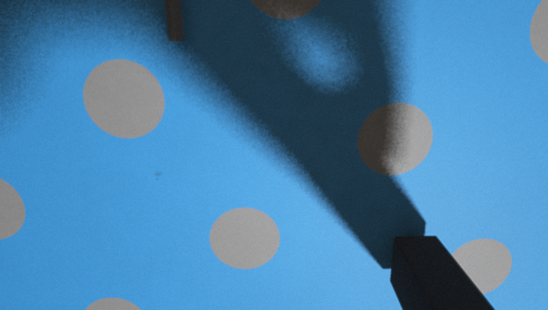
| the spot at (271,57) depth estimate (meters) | 0.080 |
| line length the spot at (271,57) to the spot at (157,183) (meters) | 0.036 |
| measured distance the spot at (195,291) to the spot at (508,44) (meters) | 0.087 |
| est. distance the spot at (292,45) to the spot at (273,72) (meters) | 0.006 |
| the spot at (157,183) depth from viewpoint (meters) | 0.088 |
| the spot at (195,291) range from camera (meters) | 0.098 |
